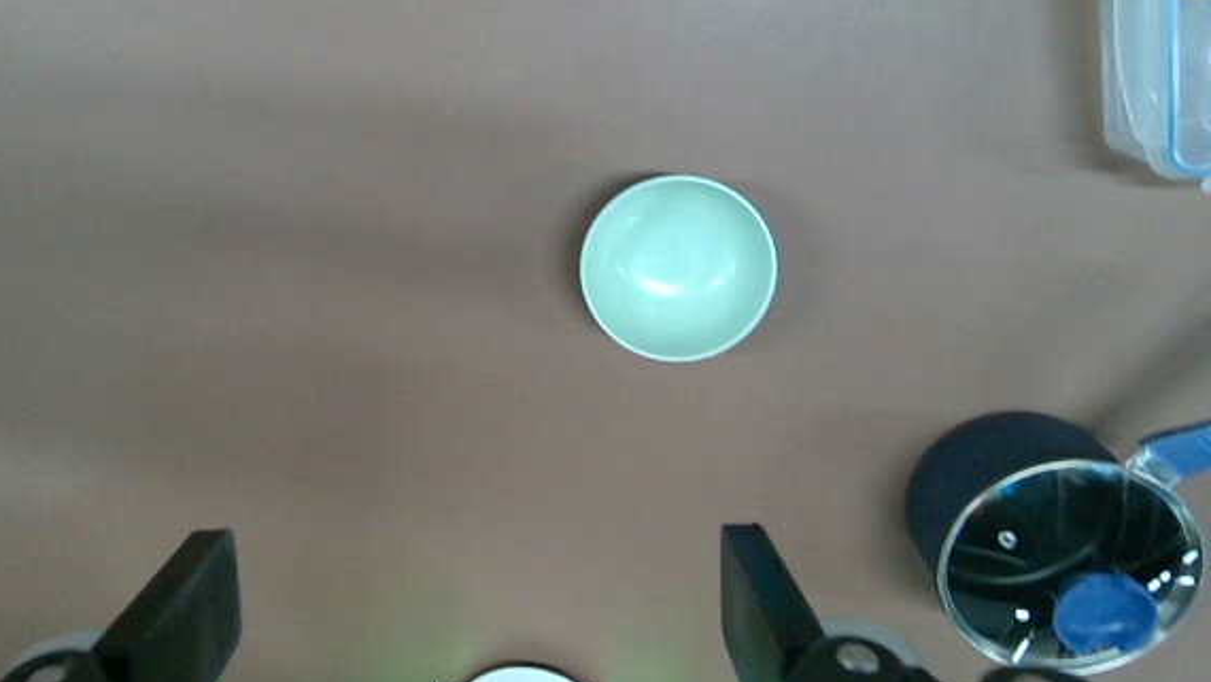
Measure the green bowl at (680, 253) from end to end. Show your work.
Real size ≈ 13.8 cm
Edge pixels: (581, 267), (776, 267)
Size in pixels = 776 - 581 = 195 px
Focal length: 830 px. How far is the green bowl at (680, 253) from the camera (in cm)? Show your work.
Depth = focal length × real size / size in pixels = 830 × 13.8 / 195 = 58.7 cm
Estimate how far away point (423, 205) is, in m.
0.633
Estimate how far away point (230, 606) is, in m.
0.148
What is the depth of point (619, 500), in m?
0.682
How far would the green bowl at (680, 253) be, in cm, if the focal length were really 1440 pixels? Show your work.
Depth = focal length × real size / size in pixels = 1440 × 13.8 / 195 = 101.9 cm
